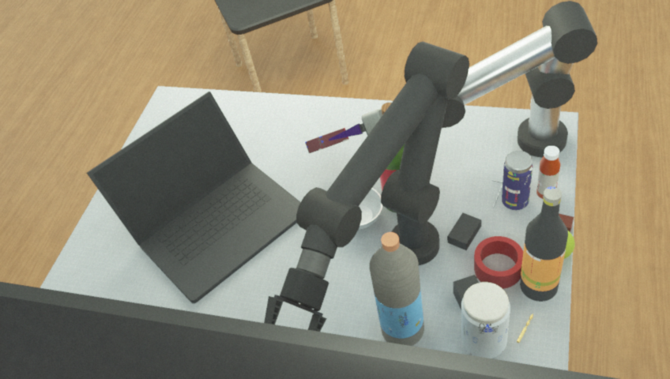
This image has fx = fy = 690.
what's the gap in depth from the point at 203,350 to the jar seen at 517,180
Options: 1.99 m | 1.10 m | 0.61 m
0.61 m
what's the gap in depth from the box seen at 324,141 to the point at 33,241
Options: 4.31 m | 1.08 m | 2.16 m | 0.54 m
1.08 m
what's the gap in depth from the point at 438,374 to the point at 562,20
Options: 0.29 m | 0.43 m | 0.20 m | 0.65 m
0.65 m
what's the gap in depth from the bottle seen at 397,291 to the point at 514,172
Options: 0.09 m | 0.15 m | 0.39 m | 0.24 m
0.24 m
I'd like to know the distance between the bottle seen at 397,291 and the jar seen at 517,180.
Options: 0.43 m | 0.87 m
0.43 m
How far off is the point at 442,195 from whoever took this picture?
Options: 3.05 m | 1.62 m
1.62 m
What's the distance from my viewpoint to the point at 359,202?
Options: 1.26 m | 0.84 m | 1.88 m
1.26 m
